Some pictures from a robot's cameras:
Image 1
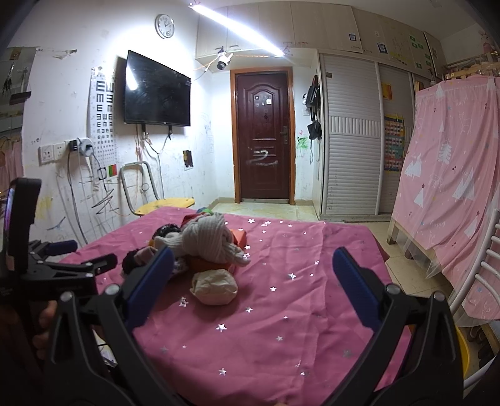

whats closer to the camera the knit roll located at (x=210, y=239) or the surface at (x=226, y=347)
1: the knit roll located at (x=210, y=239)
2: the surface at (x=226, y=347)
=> 2
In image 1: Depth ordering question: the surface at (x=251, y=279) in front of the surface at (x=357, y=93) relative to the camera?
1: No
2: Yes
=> 2
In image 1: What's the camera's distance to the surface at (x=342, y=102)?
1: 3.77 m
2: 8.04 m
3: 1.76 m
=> 3
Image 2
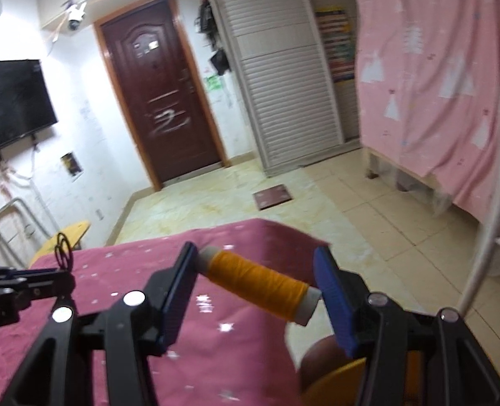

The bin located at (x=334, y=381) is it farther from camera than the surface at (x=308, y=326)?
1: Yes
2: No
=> 2
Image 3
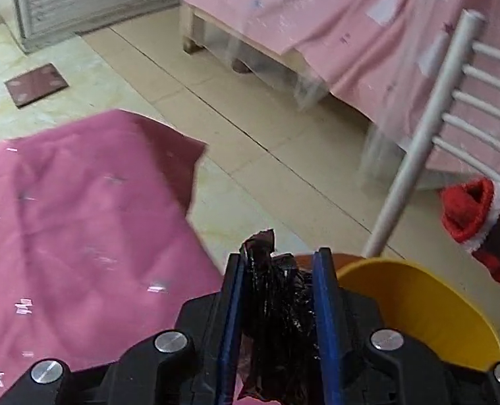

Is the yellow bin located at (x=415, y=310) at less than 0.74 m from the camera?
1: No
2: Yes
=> 2
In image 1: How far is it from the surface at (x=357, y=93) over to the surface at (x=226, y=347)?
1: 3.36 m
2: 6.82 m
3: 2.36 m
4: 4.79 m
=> 3
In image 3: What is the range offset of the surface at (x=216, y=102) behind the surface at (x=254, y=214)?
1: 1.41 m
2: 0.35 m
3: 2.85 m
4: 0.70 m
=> 2
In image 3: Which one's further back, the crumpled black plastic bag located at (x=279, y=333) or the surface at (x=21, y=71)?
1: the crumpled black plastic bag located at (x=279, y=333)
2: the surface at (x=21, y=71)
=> 2
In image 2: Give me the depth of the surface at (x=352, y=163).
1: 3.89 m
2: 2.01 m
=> 2
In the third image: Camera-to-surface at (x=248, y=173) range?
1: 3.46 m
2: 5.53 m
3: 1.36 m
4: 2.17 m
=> 3
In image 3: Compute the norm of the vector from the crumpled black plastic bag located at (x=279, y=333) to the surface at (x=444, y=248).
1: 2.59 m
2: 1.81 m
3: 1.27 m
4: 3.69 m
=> 3
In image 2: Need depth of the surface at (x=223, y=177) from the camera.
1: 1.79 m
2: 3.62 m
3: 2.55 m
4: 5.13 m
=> 3
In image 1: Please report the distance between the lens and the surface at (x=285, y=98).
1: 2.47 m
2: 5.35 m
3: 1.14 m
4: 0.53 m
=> 1
